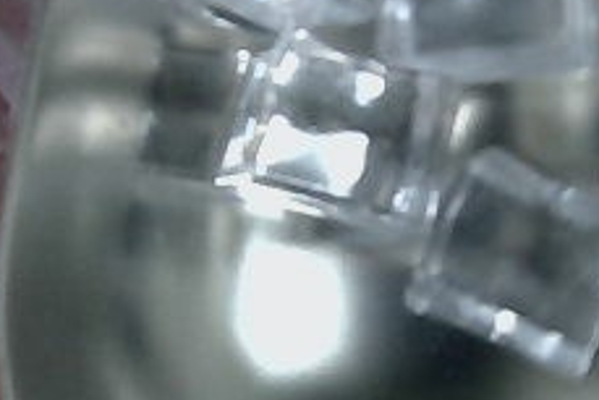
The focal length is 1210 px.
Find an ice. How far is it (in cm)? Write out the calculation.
Location: (532, 254)
Opposite edges: (494, 340), (561, 184)
Span in pixels = √((561 - 494)² + (340 - 184)²) = 170 px
Physical span ≈ 2.0 cm
Distance from the camera = focal length × physical span / span in pixels = 1210 × 2.0 / 170 = 14.2 cm
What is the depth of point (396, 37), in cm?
14.6
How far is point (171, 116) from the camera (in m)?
0.148
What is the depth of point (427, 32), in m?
0.145
